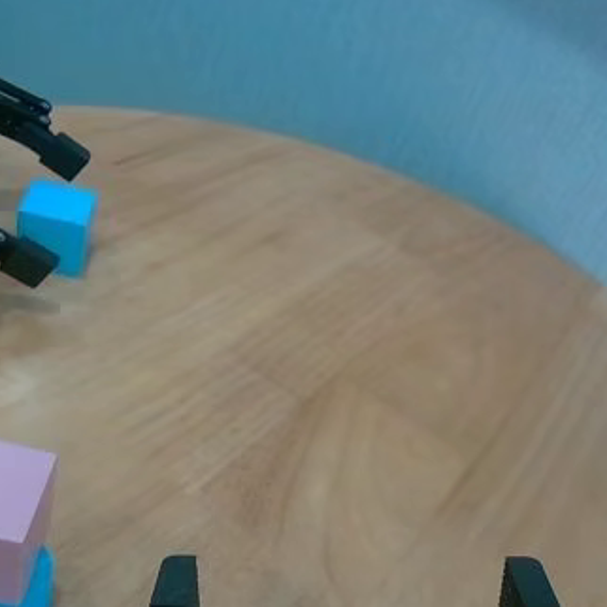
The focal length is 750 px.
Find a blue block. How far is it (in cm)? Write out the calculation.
Position in the image: (57, 212)
Opposite edges: (18, 221), (88, 234)
Apparent span = √((88 - 18)² + (234 - 221)²) = 71 px
Physical span ≈ 3.1 cm
Distance = focal length · physical span / apparent span = 750 · 3.1 / 71 = 32.7 cm
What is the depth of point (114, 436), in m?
0.292
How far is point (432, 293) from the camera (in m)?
0.441
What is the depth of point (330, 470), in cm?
31.3
